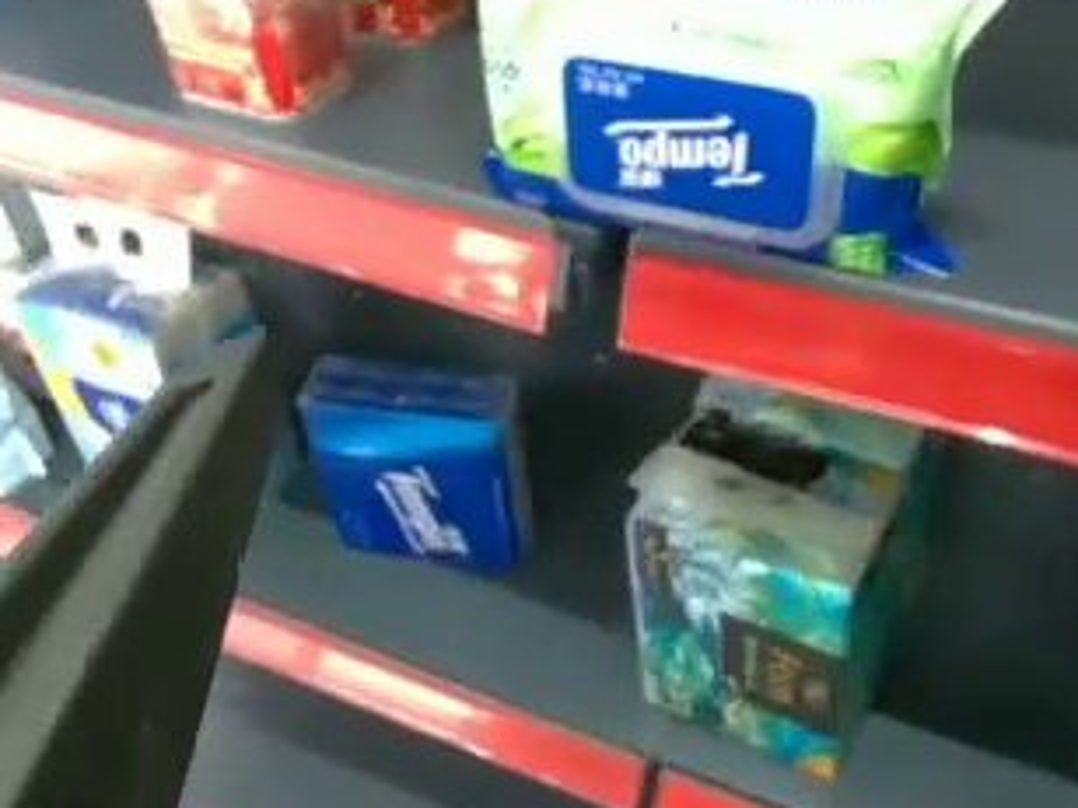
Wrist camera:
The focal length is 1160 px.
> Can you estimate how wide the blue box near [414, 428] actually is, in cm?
It measures about 14.0 centimeters.
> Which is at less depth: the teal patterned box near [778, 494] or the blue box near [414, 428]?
The teal patterned box, it seems.
